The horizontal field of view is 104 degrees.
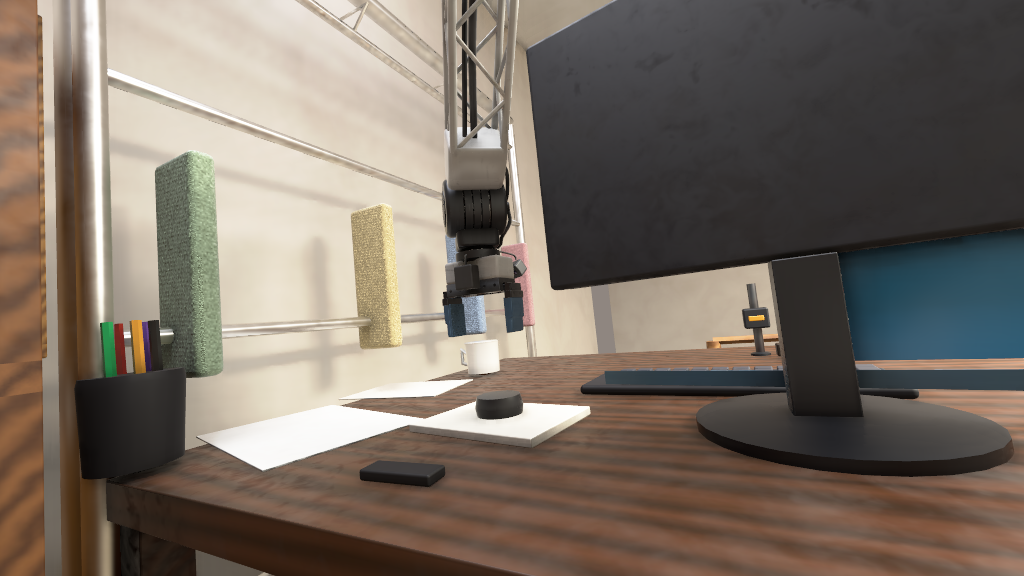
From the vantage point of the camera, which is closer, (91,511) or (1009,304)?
(1009,304)

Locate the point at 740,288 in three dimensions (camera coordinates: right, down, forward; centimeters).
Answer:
(240.8, 0.5, 423.1)

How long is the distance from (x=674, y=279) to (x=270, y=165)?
4.284 meters

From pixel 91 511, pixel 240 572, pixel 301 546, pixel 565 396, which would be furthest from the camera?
pixel 240 572

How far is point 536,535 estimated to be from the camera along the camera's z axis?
28.4 cm

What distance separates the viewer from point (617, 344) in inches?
189.12

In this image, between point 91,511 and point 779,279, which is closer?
point 779,279

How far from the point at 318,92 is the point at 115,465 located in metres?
1.049

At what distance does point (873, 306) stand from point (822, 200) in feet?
0.420

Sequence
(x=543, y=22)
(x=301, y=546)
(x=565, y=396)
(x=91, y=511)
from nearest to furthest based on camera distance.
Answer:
(x=301, y=546)
(x=91, y=511)
(x=565, y=396)
(x=543, y=22)

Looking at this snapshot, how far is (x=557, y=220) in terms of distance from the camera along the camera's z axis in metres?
0.618

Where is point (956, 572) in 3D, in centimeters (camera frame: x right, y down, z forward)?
(23.2, 14.8, 21.0)

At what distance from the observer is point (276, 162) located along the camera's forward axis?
3.388ft

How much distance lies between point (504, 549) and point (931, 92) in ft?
1.829

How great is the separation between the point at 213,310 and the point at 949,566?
32.42 inches

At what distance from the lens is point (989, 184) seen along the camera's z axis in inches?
14.30

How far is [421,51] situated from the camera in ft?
4.365

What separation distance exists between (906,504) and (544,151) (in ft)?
1.818

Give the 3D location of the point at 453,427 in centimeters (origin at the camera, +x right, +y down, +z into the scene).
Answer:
(-8.1, 19.3, 55.4)

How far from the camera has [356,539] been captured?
0.307m

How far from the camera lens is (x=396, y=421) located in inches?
26.10

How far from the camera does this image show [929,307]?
1.347ft

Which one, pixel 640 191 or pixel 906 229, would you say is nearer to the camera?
pixel 906 229
